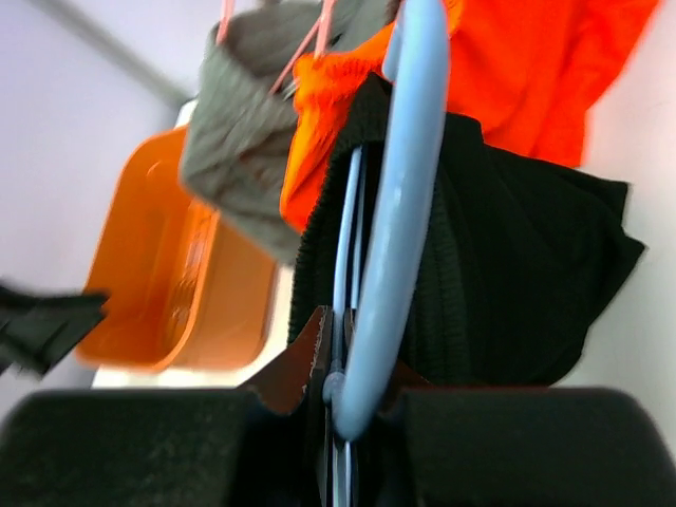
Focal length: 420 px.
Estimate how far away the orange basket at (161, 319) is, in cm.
69.8
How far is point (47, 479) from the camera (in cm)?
2.9
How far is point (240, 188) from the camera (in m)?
0.405
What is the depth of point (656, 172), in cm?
44.5
